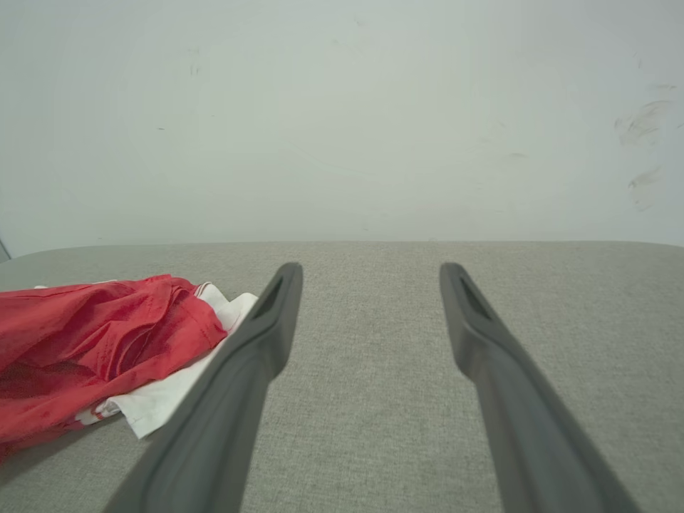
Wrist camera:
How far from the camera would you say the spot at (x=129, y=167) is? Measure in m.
0.742 meters
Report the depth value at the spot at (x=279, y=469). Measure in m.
0.210 meters
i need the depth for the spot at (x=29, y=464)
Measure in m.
0.237 meters
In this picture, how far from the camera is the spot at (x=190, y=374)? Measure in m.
0.275 meters
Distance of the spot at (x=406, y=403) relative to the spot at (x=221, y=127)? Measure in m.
0.601 meters
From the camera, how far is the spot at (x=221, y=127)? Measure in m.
0.654 meters
